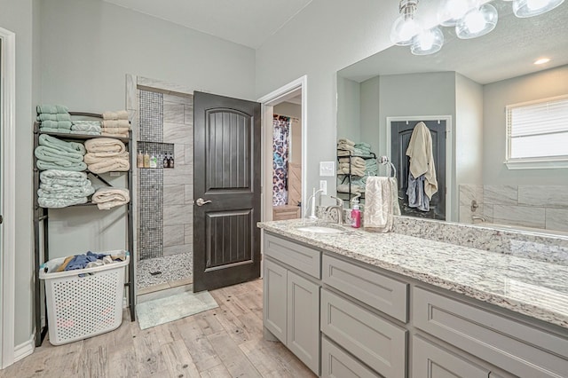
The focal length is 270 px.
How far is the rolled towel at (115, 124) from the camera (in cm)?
220.1
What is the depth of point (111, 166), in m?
2.164
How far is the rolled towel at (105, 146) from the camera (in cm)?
214.8
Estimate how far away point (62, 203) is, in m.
1.926
